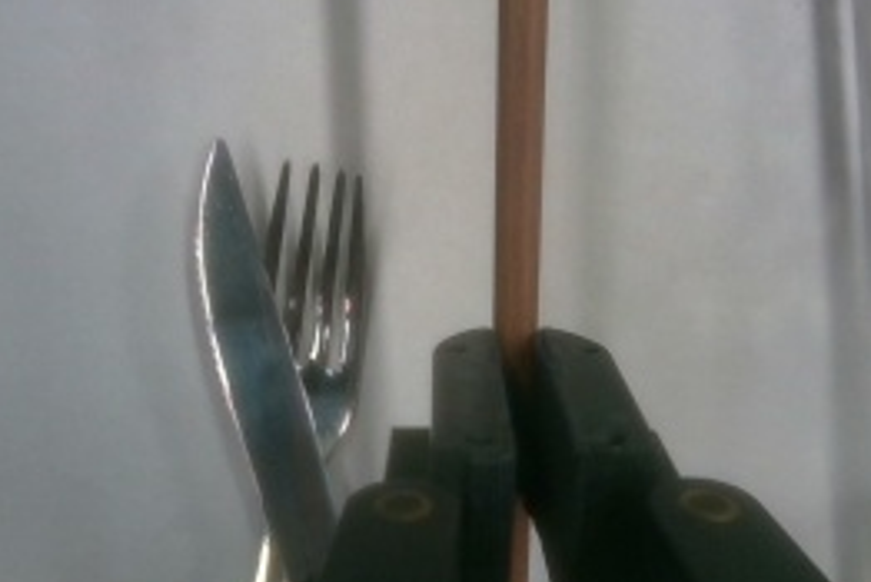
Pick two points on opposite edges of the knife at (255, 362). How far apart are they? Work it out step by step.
Physical size: about 1.4 cm
Edges: (221, 373), (288, 353)
Size in the image = sqrt((288 - 221)^2 + (373 - 353)^2) = 70 px
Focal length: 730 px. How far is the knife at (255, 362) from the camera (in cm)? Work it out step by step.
Depth = focal length * physical size / size in the image = 730 * 1.4 / 70 = 14.6 cm
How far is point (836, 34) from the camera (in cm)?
18.1
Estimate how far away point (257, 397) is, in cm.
14.4
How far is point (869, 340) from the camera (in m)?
0.183
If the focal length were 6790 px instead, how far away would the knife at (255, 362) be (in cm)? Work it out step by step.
Depth = focal length * physical size / size in the image = 6790 * 1.4 / 70 = 135.8 cm
